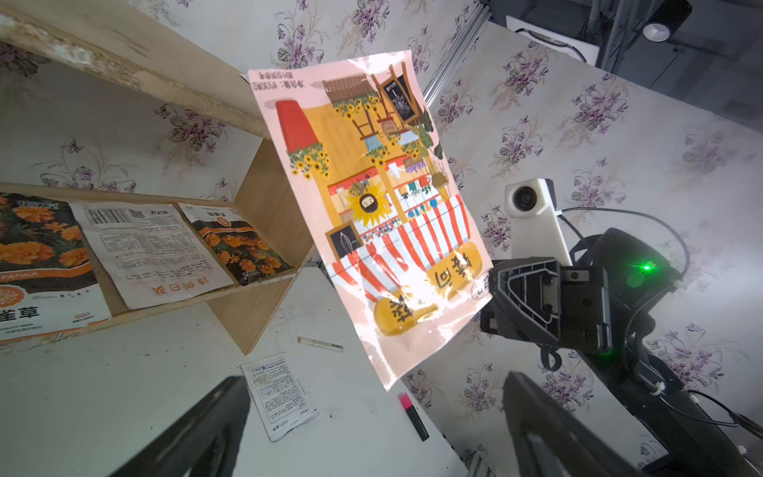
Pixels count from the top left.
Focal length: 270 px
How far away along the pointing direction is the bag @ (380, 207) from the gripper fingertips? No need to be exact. roughly 11 centimetres
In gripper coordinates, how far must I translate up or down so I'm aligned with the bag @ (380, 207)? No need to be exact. up 2 centimetres
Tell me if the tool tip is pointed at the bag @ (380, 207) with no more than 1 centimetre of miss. no
